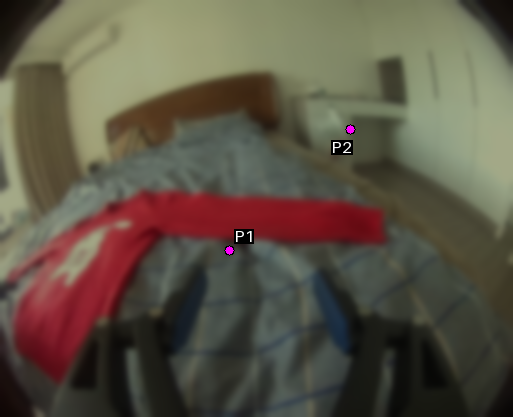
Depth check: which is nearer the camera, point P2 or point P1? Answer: point P1
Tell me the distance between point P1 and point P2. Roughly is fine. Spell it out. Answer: one hundred seventy centimetres
